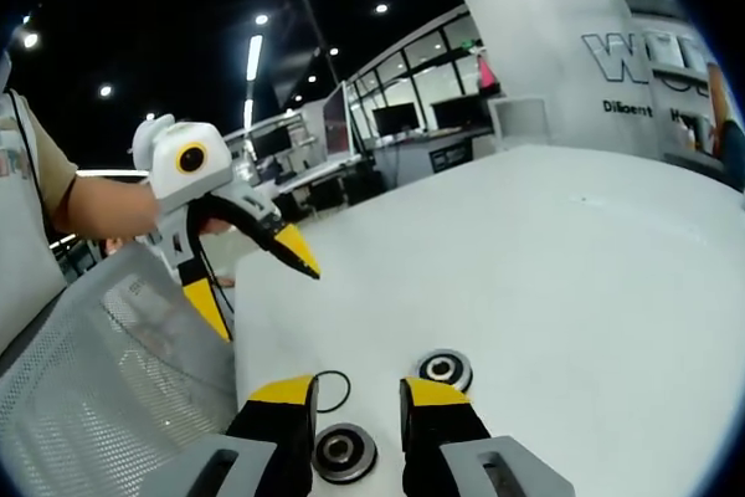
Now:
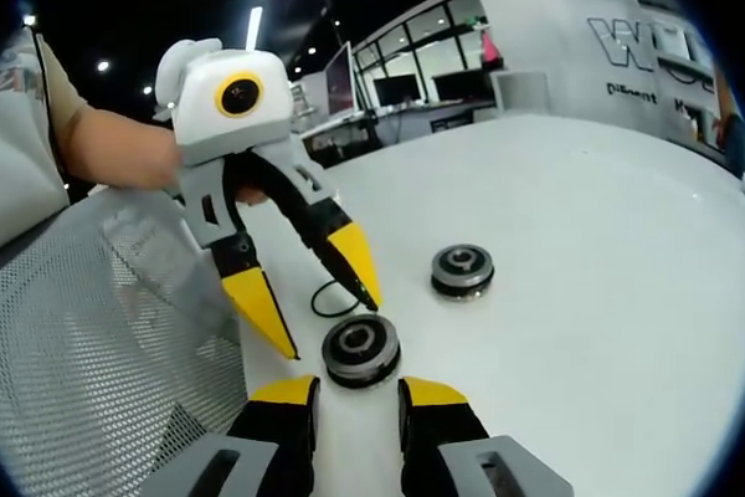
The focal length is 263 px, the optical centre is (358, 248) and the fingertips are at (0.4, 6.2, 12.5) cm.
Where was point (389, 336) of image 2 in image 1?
[366, 444]
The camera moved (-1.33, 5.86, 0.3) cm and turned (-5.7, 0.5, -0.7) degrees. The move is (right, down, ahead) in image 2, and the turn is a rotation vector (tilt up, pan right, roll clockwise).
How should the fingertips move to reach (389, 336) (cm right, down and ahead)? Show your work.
Match in image 1: (366, 444)
Lens distortion: too large to triangulate
Depth: about 13.1 cm
Right of the camera: about 1.6 cm
Down from the camera: about 4.6 cm
Offset = (right, down, depth) - fingertips = (1.6, 4.6, 13.1) - (0.4, 6.2, 12.5) = (1.2, -1.6, 0.6) cm
Is that point where the fingertips would close? maybe
